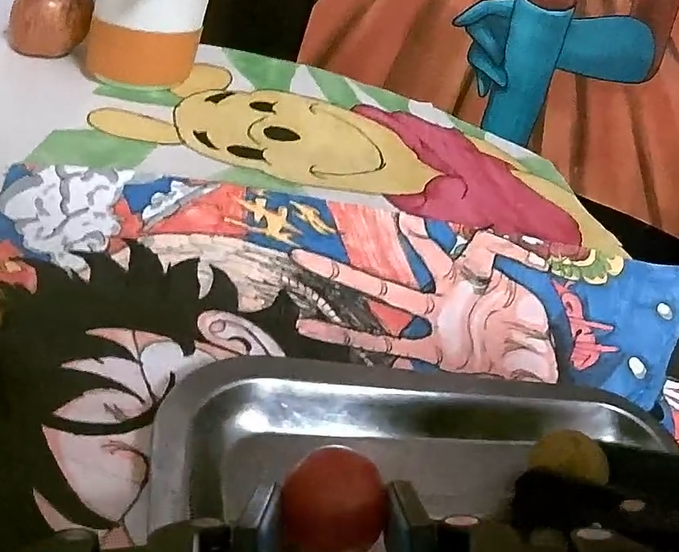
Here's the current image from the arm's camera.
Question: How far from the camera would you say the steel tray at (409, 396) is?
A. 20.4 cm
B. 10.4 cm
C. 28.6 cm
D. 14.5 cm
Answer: A

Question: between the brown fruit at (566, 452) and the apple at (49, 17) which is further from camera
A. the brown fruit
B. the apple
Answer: B

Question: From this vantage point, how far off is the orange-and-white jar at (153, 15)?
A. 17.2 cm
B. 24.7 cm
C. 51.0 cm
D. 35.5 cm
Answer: D

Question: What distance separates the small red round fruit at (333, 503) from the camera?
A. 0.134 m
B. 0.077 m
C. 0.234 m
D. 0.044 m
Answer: A

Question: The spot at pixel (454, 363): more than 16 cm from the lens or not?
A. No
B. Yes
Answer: B

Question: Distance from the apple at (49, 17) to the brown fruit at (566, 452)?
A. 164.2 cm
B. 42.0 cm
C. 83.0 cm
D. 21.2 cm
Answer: B

